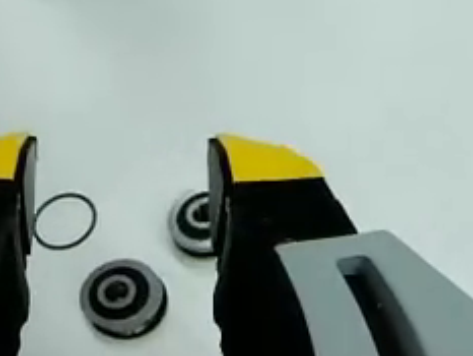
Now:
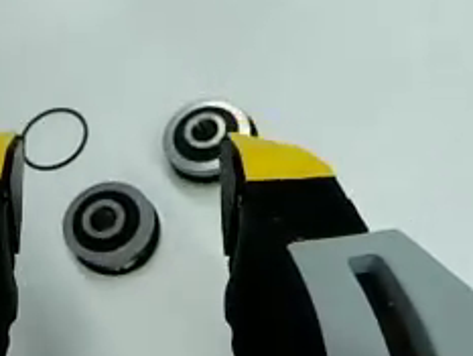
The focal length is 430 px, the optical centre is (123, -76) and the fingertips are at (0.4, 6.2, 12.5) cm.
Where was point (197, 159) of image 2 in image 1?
[199, 238]
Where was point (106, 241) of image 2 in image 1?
[119, 310]
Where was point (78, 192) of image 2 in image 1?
[92, 268]
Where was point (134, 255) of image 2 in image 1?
[145, 321]
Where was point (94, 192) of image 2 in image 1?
[107, 268]
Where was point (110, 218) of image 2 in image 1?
[122, 291]
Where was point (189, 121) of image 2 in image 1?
[191, 204]
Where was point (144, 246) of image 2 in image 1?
[154, 314]
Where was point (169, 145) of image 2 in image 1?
[173, 226]
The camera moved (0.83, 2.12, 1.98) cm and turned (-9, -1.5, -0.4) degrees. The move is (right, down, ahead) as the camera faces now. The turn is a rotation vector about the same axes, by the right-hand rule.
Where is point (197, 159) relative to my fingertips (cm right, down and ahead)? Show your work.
Match in image 1: (199, 238)
Lens distortion: too large to triangulate
Depth by eye ≈ 16.8 cm
Right of the camera ≈ 3.3 cm
Down from the camera ≈ 10.4 cm
From the fingertips = (right, down, depth) - fingertips = (3.3, 10.4, 16.8) - (0.4, 6.2, 12.5) = (2.9, 4.2, 4.3) cm
Between the fingers? no
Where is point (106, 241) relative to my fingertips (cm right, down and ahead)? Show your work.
Match in image 1: (119, 310)
Lens distortion: too large to triangulate
Depth by eye ≈ 14.3 cm
Right of the camera ≈ -0.7 cm
Down from the camera ≈ 13.1 cm
From the fingertips = (right, down, depth) - fingertips = (-0.7, 13.1, 14.3) - (0.4, 6.2, 12.5) = (-1.1, 6.9, 1.8) cm
Between the fingers? no
